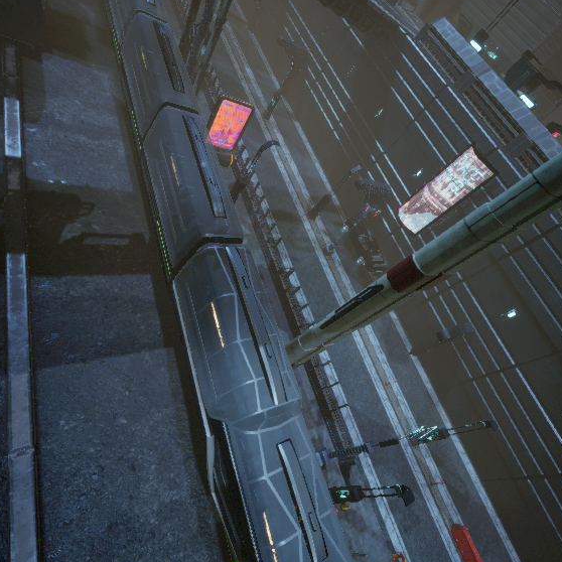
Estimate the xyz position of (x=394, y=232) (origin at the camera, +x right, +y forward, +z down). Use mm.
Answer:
(9159, 25571, -3934)

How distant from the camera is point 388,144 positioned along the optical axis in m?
25.6

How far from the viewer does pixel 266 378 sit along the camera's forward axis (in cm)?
1101

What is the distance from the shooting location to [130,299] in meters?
16.4

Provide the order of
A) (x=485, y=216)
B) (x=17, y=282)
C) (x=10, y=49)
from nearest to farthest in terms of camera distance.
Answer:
(x=485, y=216) → (x=17, y=282) → (x=10, y=49)

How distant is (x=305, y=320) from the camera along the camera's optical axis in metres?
20.2

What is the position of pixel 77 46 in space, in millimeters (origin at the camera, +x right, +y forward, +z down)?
(-14715, 23989, -16963)

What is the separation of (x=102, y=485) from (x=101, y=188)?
14.9 meters

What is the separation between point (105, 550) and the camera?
11457mm

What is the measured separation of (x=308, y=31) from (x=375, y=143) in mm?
15718

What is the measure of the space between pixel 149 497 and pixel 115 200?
15.1 m

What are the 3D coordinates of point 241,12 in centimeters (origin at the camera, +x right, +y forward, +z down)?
(-505, 4184, -3464)

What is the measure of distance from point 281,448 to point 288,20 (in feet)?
136

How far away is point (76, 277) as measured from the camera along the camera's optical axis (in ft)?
51.4

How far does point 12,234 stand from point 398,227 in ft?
77.1

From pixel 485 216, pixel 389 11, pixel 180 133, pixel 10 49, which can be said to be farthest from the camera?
pixel 389 11

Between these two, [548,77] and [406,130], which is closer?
[406,130]

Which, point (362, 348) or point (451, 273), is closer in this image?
point (451, 273)

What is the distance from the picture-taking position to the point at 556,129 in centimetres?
1933

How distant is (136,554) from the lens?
11.8 m

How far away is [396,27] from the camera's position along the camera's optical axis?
2413cm

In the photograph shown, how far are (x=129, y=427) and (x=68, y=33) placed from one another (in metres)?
28.0
